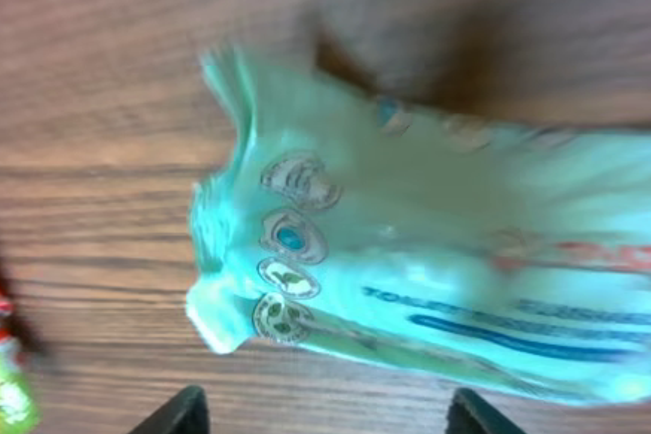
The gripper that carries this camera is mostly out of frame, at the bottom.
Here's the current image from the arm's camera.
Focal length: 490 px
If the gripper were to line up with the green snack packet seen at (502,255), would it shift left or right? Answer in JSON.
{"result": "right"}

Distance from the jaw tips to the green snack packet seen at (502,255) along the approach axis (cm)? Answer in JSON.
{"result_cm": 3.3}

